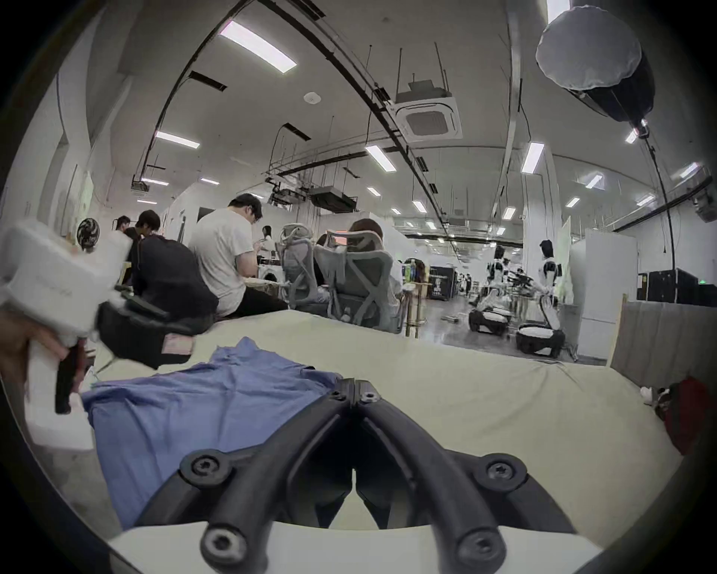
(1) Tell me the distance from the camera to the spot at pixel (222, 382). Round it.
Solution: 40 cm.
(2) From this vantage point, how far off is the spot at pixel (183, 323)? Round it.
Solution: 65 cm.
(3) What is the distance between the camera and the spot at pixel (195, 194)? Round it.
Solution: 508 cm.
(4) the depth at the spot at pixel (340, 152)? Round it.
Solution: 603 cm.
(5) Does the spot at pixel (192, 346) sit beyond the 100 cm mark from the camera?
Solution: No.
(6) Which is closer: the spot at pixel (497, 373), the spot at pixel (276, 118)?
Solution: The spot at pixel (497, 373).
